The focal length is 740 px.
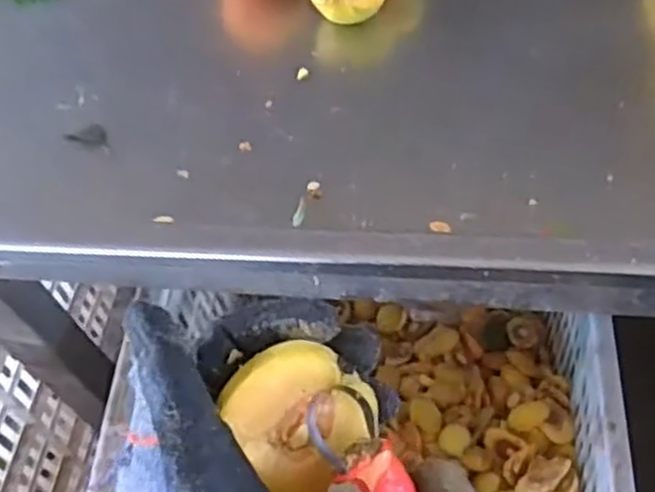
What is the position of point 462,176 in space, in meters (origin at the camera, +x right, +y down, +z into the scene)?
(0.092, -0.045, 0.482)

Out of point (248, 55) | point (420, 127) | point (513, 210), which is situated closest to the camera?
point (513, 210)

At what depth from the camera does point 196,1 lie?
2.071 feet

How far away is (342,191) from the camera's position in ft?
1.599

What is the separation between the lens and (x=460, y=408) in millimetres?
638

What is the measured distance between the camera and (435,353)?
0.706 metres

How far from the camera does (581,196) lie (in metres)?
0.455

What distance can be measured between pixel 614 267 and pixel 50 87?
41.6cm

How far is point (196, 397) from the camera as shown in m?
0.267

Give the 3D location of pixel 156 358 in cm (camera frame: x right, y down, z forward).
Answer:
(-5.8, 4.1, 27.3)

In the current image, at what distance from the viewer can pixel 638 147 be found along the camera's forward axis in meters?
0.478

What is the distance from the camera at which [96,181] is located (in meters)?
0.508

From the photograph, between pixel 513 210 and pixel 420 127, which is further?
pixel 420 127

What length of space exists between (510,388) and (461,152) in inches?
10.82

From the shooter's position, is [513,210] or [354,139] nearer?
[513,210]

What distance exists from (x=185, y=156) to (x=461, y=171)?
184 mm

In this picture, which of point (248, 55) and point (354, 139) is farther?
point (248, 55)

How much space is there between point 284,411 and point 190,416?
0.120ft

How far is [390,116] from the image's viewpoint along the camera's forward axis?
0.525 metres

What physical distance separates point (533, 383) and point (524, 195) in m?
0.268

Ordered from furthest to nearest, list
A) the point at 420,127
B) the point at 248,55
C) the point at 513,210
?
the point at 248,55 → the point at 420,127 → the point at 513,210

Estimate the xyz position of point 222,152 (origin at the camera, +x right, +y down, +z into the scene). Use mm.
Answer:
(-65, -60, 517)

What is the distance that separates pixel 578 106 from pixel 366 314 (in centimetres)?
35.9
